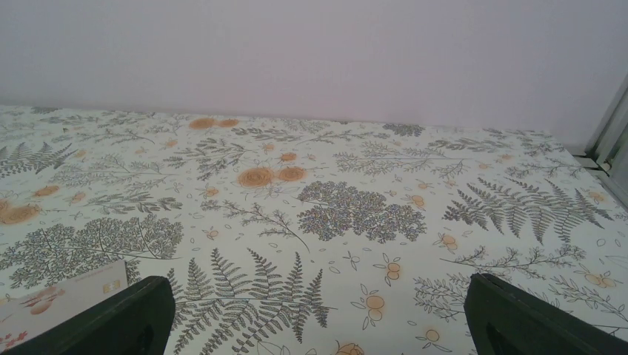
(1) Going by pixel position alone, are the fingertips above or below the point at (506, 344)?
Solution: In the picture, the fingertips are above the point at (506, 344).
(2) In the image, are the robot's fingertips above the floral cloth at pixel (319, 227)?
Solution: No.
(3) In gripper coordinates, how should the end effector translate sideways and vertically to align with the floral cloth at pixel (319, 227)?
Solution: Move 0.3 cm left and 9.5 cm down.
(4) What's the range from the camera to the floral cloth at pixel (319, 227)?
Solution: It's 29.6 cm away.
